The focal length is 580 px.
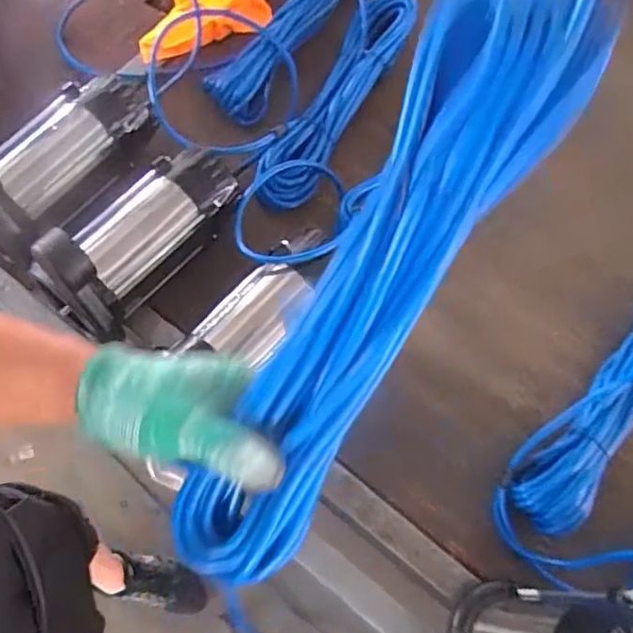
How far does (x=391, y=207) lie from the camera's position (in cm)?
31.9

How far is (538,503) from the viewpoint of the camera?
0.597 meters

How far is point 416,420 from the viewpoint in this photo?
0.702 meters

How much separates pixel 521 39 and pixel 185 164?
0.423 meters

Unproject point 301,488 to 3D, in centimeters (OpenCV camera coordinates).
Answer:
(-1.0, 10.1, 33.1)

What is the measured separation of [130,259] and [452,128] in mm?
401

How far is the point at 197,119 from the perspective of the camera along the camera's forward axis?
903 millimetres

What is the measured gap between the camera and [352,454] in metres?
0.703

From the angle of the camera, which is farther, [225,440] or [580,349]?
[580,349]

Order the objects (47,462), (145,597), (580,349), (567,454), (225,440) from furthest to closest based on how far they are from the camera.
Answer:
(47,462), (145,597), (580,349), (567,454), (225,440)

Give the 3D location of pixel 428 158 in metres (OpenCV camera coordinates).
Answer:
(0.054, -0.078, 0.312)

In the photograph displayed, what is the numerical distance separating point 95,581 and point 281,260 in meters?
0.880

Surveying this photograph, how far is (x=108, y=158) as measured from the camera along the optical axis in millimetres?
667

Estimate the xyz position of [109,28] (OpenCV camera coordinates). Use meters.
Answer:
(-0.295, -0.401, 0.830)

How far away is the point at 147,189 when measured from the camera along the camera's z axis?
2.048 ft

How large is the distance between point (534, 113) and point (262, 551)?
27.3cm

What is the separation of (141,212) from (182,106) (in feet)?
1.064

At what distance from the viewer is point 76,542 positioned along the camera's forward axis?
2.011 feet

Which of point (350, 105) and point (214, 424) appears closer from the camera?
point (214, 424)

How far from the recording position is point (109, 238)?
1.982 feet

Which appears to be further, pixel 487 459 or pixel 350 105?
pixel 350 105

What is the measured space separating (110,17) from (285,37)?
259mm

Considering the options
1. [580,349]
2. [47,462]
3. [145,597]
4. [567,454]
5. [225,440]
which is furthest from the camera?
[47,462]
